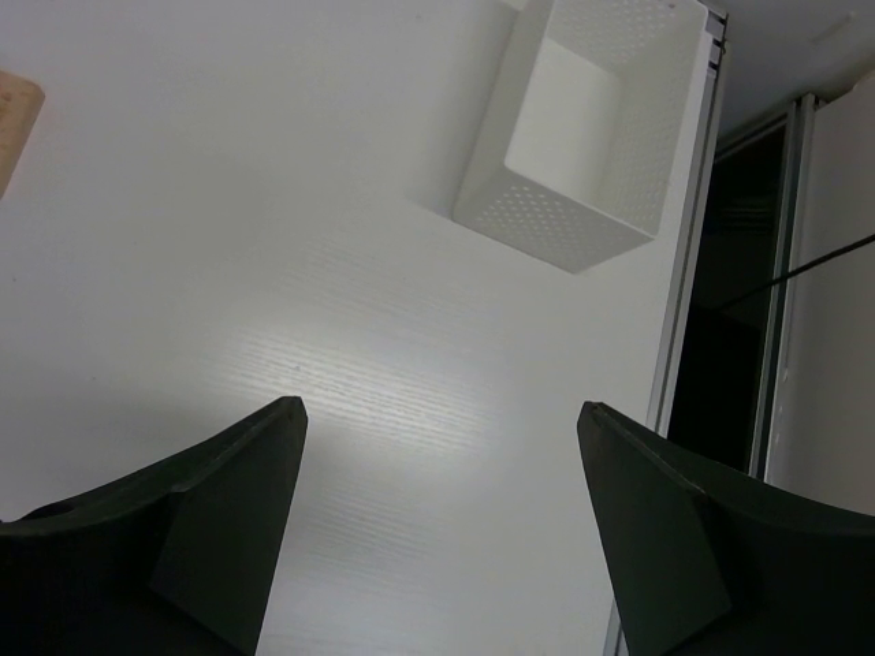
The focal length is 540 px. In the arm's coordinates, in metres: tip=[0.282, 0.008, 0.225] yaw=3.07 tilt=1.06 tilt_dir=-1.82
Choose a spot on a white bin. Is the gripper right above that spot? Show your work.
White bin: pixel (576, 164)
Where the gripper would land: (335, 423)
Offset right in the picture ≈ 0.200 m
Offset up in the picture ≈ 0.223 m
Picture right, in the arm's axes = (cos(yaw), sin(yaw)) = (cos(3.07), sin(3.07)) = (-0.997, 0.072)
Picture up, in the arm's axes = (-sin(yaw), cos(yaw)) = (-0.072, -0.997)
Move = offset right × picture right + offset up × picture up = 0.200 × (-0.997, 0.072) + 0.223 × (-0.072, -0.997) = (-0.215, -0.208) m
Target = tip + move = (0.282, 0.008) + (-0.215, -0.208) = (0.067, -0.200) m
Length of the move = √((-0.215)² + (-0.208)²) = 0.299 m
Lined up (within 0.02 m)? 0.299 ≥ 0.02, so no
